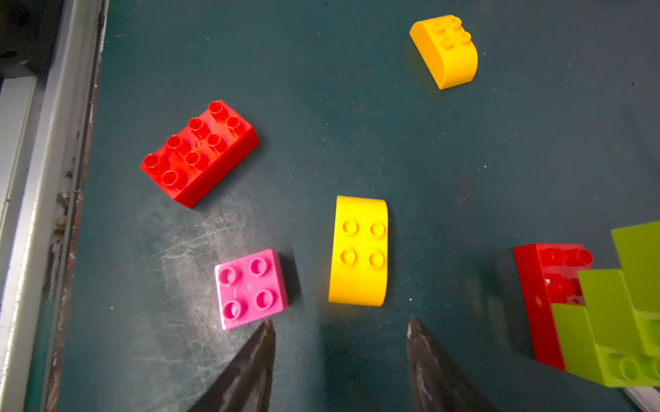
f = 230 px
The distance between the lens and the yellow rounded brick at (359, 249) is 5.3 inches.
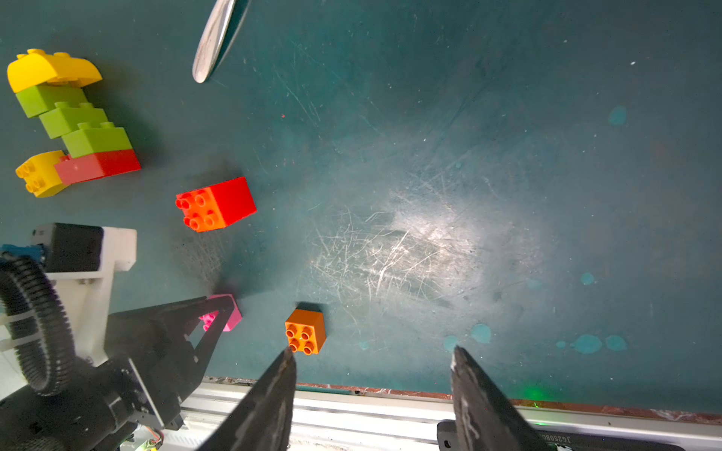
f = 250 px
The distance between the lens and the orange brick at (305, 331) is 9.4 inches.
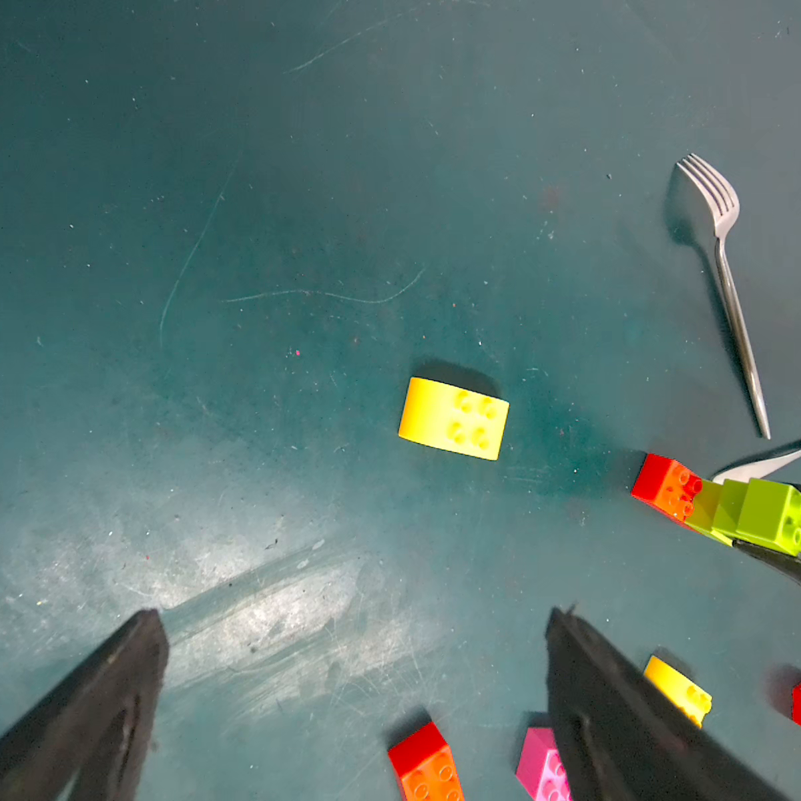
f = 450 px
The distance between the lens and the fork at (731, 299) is 13.2 inches.
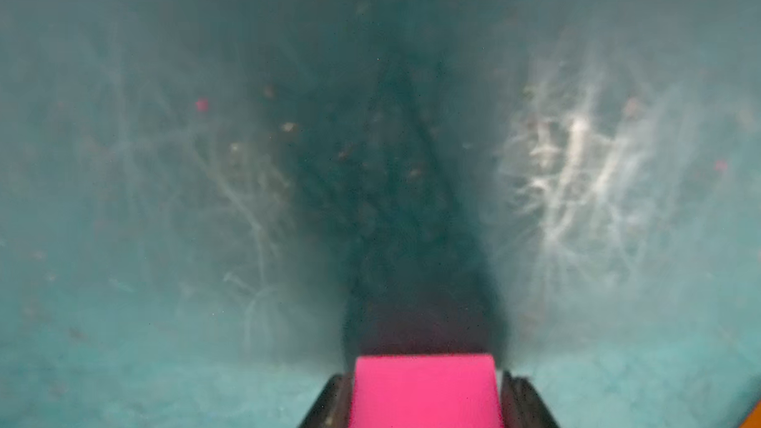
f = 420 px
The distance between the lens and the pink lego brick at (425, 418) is 3.3 inches.
